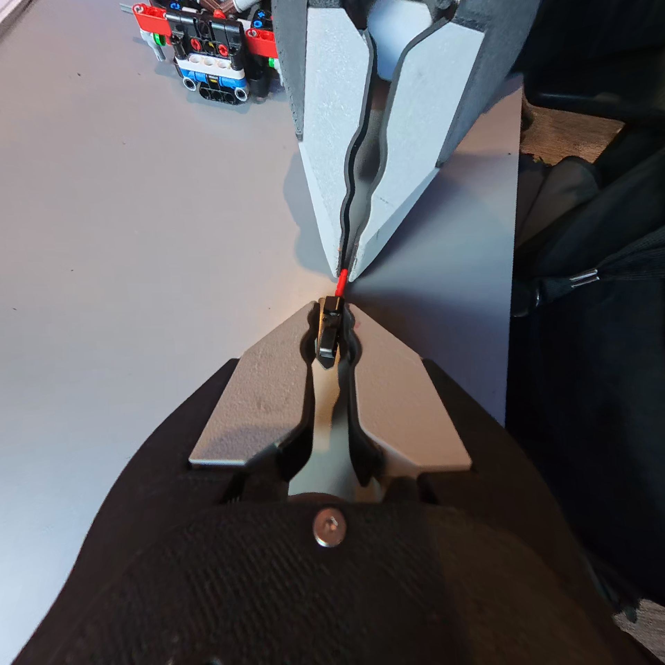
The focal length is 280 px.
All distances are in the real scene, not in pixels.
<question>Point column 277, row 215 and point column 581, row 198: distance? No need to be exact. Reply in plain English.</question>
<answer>Approximately 12 inches.</answer>
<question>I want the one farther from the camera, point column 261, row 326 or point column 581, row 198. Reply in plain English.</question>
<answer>It would be point column 581, row 198.</answer>
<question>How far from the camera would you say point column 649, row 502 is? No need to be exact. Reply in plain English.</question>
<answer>It's roughly 6 inches from the lens.</answer>
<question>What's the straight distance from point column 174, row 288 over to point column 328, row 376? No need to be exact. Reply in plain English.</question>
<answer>That's roughly 4 inches.</answer>
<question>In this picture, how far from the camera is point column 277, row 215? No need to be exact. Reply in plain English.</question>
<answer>That's 7 inches.</answer>
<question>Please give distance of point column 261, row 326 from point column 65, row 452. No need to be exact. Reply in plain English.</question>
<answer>They're about 4 inches apart.</answer>
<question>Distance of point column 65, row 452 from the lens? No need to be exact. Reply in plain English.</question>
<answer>Roughly 5 inches from the viewpoint.</answer>
